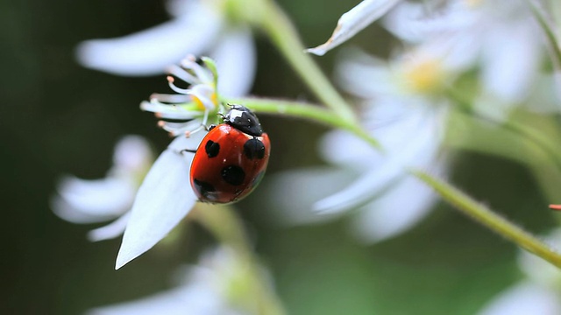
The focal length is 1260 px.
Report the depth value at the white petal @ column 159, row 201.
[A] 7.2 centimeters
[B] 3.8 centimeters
A
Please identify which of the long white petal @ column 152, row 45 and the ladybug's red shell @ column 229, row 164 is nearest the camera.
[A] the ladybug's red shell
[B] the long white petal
A
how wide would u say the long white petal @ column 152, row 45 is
0.4 centimeters
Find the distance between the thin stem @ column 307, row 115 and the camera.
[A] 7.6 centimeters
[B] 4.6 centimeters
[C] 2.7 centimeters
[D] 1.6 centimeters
A
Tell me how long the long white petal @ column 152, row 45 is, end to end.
1.3 centimeters
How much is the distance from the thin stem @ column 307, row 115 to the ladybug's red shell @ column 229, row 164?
0.6 centimeters
